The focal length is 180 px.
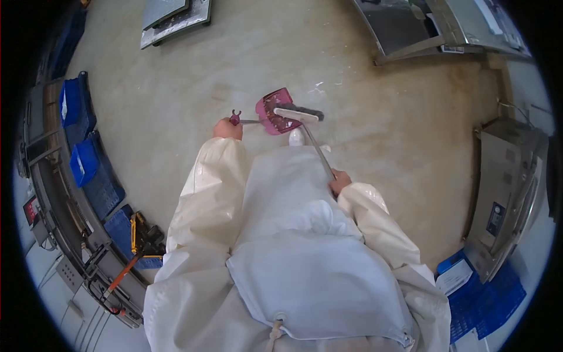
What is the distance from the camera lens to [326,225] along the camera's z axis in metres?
0.35

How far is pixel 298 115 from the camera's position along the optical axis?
102.8 cm

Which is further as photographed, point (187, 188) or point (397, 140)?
point (397, 140)

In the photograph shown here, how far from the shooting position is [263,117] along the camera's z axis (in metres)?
1.05

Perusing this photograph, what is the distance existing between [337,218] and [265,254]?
0.19m

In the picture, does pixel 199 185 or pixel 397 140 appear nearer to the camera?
pixel 199 185

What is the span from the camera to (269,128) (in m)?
1.08

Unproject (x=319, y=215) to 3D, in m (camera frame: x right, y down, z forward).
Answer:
(0.066, 0.077, 0.359)

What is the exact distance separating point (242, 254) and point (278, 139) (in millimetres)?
914

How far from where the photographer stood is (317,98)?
1.08 m

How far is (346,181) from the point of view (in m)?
0.53

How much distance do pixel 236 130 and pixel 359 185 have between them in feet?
1.14

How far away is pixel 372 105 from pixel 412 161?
532mm

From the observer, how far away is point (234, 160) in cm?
37.4

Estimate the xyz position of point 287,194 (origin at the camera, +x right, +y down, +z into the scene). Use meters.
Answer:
(0.002, 0.039, 0.432)

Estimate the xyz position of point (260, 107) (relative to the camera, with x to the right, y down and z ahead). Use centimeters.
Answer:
(-16.1, -42.8, 102.7)

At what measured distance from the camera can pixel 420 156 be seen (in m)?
1.13

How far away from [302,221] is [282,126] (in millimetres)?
896

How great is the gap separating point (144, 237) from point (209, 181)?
6.523 ft

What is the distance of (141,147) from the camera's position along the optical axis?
118.7 cm
